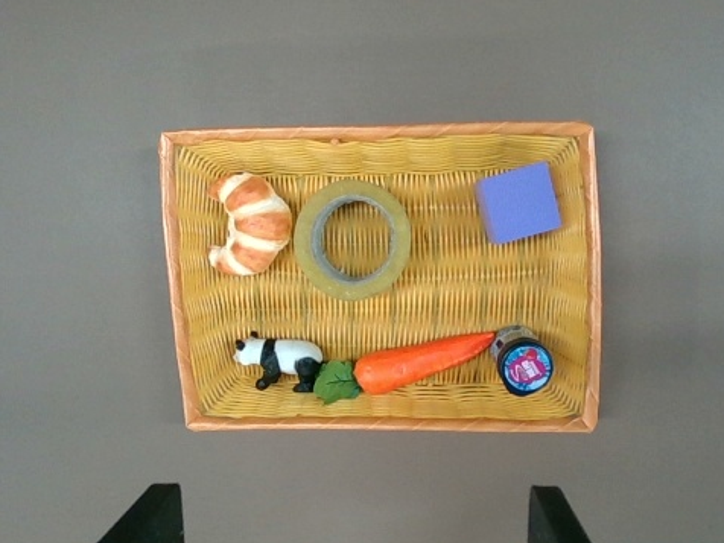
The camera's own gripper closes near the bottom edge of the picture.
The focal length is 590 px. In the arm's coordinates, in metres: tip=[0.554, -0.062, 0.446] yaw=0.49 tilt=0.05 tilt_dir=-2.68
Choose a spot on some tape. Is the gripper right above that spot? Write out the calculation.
Tape: at (306, 242)
Spot straight below the gripper: (406, 321)
Gap right in the picture ≈ -0.090 m
Gap up in the picture ≈ 0.082 m
Picture right, in the arm's axes = (cos(yaw), sin(yaw)) = (cos(0.49), sin(0.49)) = (0.882, 0.471)
Picture up, in the arm's axes = (-sin(yaw), cos(yaw)) = (-0.471, 0.882)
Move = gap right × picture right + gap up × picture up = -0.090 × (0.882, 0.471) + 0.082 × (-0.471, 0.882) = (-0.118, 0.030) m
Goal = tip + move = (0.554, -0.062) + (-0.118, 0.030) = (0.436, -0.032) m
Distance to move = √((-0.118)² + 0.030²) = 0.122 m
Lined up (within 0.02 m)? 0.122 ≥ 0.02, so no
